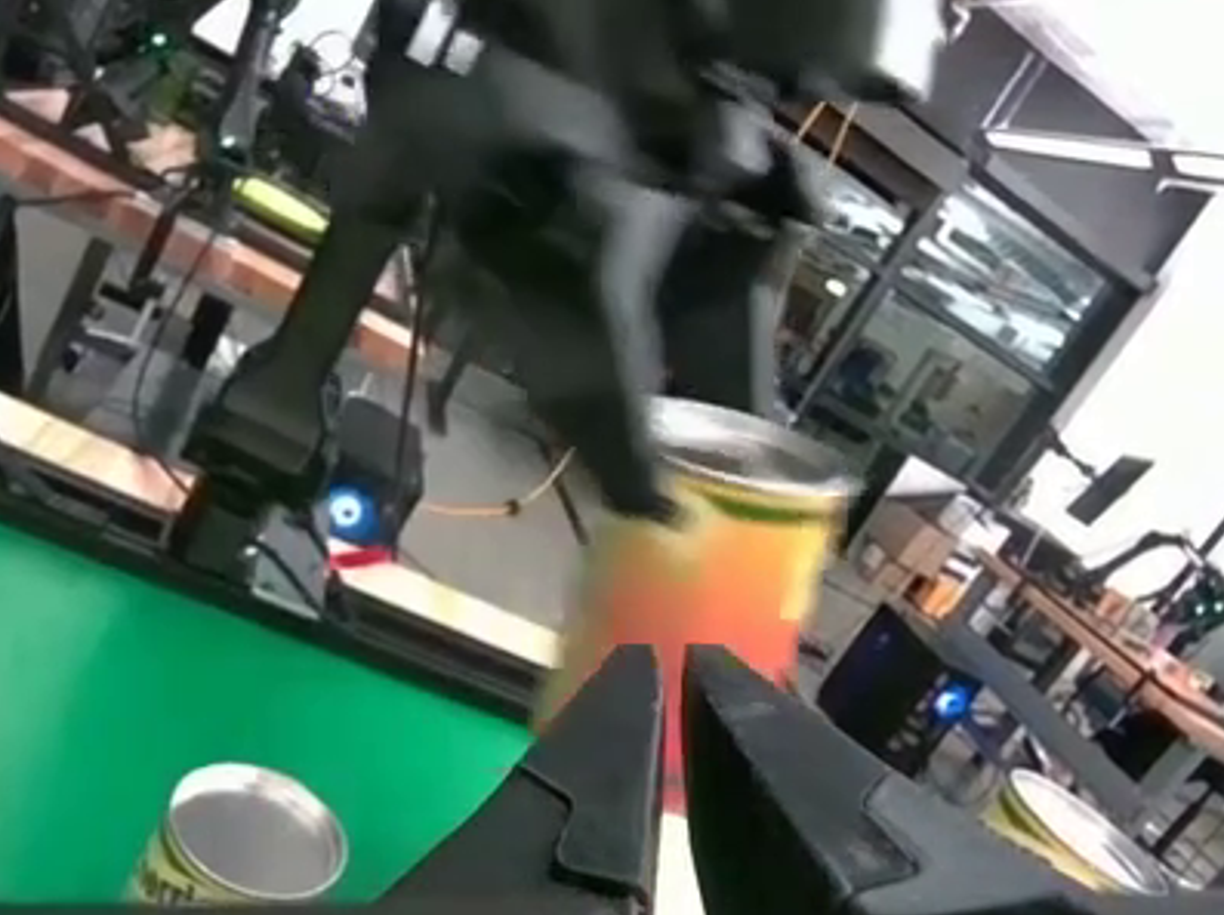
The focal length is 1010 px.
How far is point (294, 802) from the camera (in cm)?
40.5
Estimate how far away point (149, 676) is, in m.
0.580
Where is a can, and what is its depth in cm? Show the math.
Location: (248, 842)
Opposite edges: (152, 834), (343, 834)
Size in the image = 343 − 152 = 191 px
Actual size ≈ 7.4 cm
Distance from the camera = focal length × actual size ÷ size in the image = 1010 × 7.4 ÷ 191 = 39.1 cm
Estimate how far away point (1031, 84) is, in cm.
472.9
